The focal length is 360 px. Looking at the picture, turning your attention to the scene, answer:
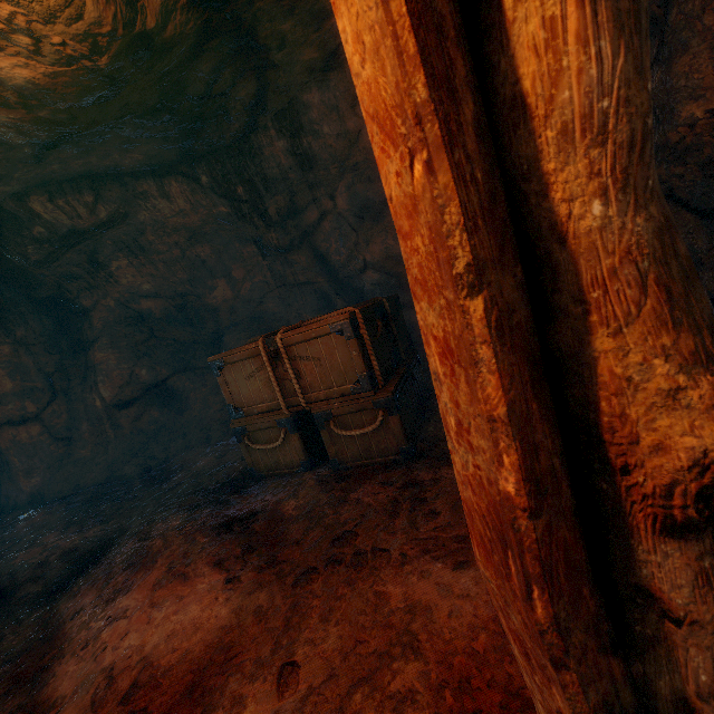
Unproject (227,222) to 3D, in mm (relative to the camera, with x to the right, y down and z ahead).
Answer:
(-2664, -2755, 7316)

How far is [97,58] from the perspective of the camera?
3066 millimetres

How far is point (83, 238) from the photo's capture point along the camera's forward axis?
21.7 ft

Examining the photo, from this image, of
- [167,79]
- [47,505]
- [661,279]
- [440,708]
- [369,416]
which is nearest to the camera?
[661,279]

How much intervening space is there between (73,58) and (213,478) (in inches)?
194

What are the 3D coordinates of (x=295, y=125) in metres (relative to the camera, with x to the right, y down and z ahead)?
(-1.06, -3.95, 6.09)

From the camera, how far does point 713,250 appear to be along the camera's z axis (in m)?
3.37

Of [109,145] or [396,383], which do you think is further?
[109,145]

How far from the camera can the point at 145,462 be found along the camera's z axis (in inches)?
281

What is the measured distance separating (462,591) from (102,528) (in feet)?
16.1

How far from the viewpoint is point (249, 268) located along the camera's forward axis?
323 inches

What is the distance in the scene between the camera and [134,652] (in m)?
2.38

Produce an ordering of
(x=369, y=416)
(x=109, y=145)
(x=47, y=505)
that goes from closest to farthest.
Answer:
(x=369, y=416) < (x=109, y=145) < (x=47, y=505)

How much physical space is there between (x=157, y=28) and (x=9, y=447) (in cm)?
764

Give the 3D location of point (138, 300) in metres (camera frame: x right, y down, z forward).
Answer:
(-4.87, -1.26, 7.97)

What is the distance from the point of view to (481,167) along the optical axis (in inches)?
24.5

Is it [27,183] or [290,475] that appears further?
[27,183]

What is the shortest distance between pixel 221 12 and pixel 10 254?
5689 millimetres

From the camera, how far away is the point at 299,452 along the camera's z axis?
432 cm

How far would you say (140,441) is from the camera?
24.9 feet

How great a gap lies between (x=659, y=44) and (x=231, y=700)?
6150 millimetres

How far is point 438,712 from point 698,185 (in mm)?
4707
